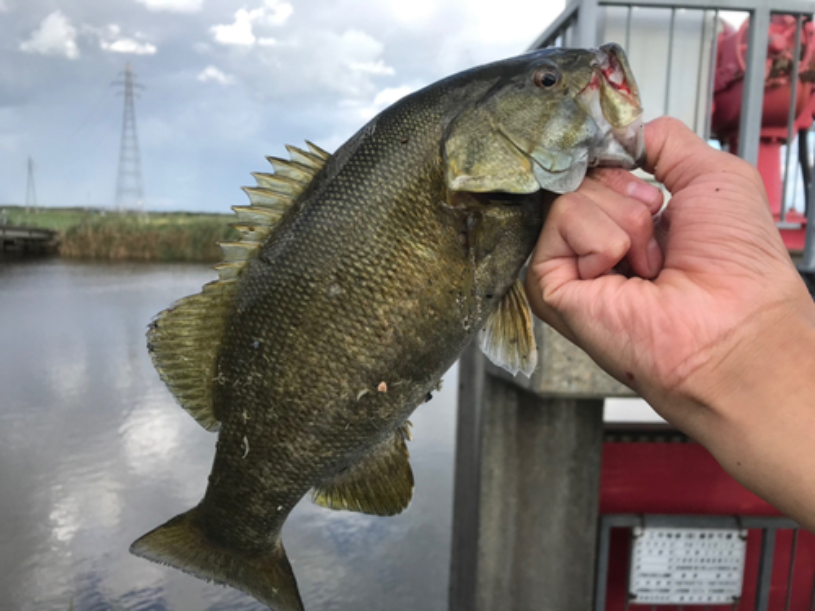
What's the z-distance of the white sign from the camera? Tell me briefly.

The depth of the white sign is 2.51 m.

